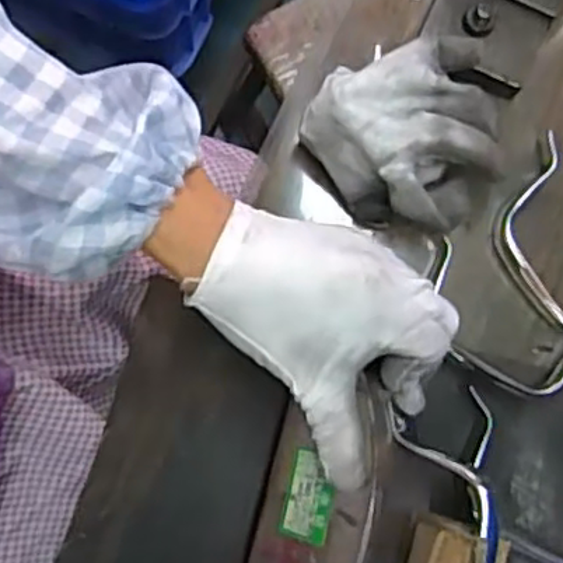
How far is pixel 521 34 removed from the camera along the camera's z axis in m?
0.45

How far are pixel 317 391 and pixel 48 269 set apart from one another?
0.12 meters

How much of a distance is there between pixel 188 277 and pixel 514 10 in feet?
0.77

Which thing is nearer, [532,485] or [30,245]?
[30,245]

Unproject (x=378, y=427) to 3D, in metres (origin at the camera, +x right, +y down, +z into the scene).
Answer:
(0.043, 0.065, 0.374)

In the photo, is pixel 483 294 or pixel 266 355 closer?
pixel 266 355

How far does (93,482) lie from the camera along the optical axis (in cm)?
43.8

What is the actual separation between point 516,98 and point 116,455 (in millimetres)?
289

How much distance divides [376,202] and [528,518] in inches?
7.22

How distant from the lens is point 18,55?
34.2 cm

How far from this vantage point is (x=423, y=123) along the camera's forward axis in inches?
15.70

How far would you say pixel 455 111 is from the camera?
407 millimetres

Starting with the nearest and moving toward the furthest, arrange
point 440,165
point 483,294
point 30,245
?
point 30,245
point 440,165
point 483,294

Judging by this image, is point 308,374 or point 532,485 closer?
point 308,374

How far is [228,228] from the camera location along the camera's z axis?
1.186 ft

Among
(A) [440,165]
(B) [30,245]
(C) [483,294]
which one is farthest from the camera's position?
(C) [483,294]

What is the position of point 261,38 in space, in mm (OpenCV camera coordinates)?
(-21, -254, 874)

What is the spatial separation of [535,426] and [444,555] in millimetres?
135

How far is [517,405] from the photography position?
446 millimetres

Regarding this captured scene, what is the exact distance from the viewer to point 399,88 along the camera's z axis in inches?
15.75

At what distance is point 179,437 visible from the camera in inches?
17.03

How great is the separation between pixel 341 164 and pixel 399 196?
0.130ft

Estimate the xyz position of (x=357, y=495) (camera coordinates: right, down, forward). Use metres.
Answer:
(0.033, 0.092, 0.366)
